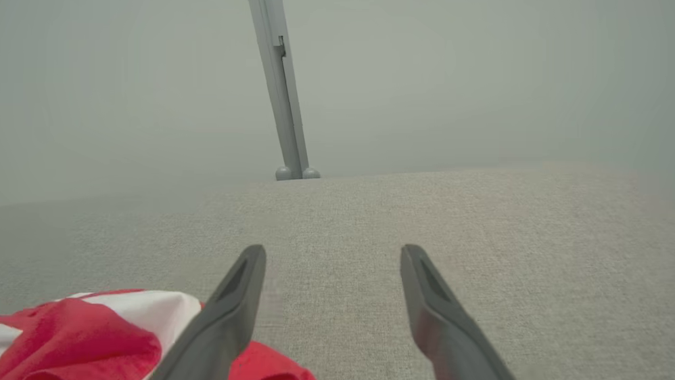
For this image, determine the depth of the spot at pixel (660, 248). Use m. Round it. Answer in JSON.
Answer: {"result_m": 0.26}
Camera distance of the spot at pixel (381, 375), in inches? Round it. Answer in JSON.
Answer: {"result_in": 7}
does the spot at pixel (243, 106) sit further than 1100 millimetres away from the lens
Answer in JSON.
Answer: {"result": false}
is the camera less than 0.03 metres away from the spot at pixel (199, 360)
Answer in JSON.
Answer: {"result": false}
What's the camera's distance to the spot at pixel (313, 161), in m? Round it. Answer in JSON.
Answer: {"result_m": 0.75}
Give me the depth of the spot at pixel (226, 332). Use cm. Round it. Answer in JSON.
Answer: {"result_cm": 7}
